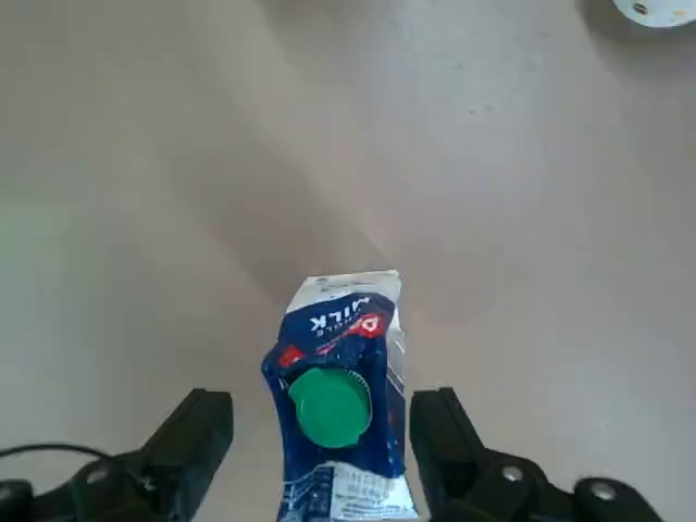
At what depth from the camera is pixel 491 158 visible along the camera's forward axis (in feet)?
1.071

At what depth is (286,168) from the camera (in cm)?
33.8

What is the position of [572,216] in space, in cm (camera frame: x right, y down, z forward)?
(17.6, -3.9, 33.3)

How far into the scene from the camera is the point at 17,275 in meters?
0.374

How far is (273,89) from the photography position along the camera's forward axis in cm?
32.4

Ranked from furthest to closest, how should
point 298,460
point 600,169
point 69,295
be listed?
point 69,295 → point 600,169 → point 298,460

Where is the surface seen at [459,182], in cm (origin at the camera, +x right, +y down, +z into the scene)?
(8.5, -6.6, 33.2)

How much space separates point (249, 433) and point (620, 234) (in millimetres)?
368

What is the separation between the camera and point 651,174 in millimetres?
322

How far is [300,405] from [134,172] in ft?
0.877

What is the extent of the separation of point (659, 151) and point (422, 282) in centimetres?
20.5

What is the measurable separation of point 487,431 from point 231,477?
252 mm

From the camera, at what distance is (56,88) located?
33.3 cm

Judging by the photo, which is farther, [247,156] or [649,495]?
[649,495]

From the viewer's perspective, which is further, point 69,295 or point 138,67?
point 69,295

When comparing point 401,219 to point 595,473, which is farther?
point 595,473

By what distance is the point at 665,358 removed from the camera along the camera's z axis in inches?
14.01

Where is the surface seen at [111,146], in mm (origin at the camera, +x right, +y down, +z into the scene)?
(-196, -98, 342)

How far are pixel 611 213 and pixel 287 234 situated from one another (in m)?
0.260

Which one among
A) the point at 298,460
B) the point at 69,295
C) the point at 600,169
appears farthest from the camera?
the point at 69,295

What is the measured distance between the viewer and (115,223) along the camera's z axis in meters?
0.357

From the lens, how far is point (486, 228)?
339 mm

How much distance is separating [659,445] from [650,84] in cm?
30.8
